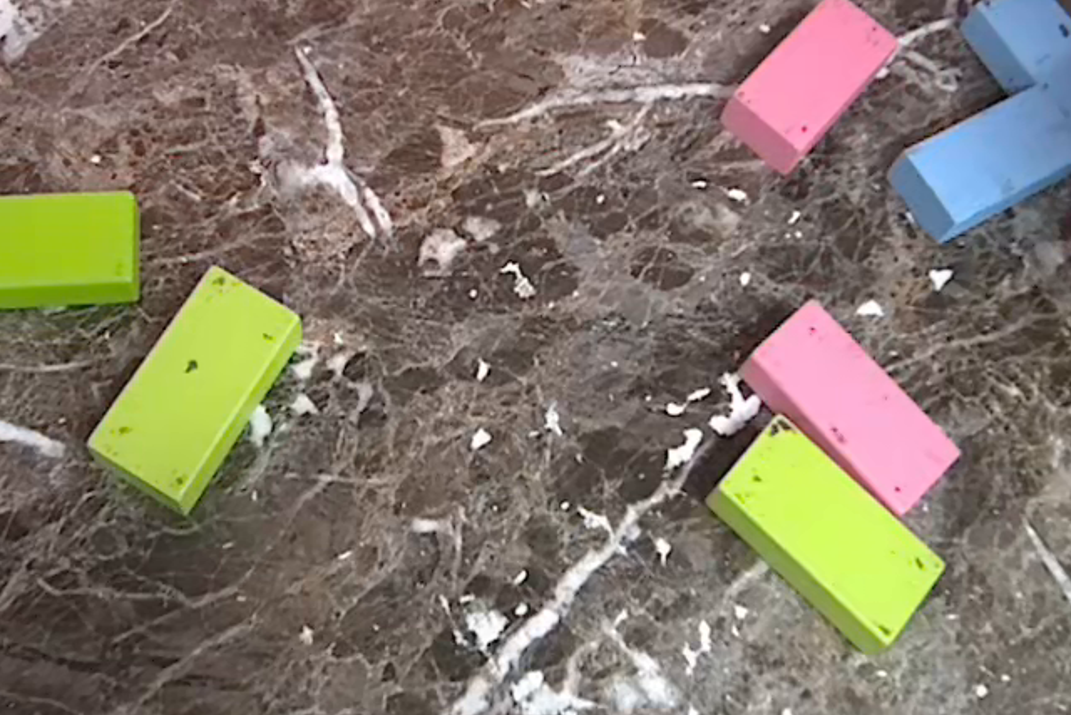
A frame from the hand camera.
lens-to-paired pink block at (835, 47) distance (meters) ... 0.380
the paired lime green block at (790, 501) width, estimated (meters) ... 0.034
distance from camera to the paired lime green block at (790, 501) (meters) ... 0.316
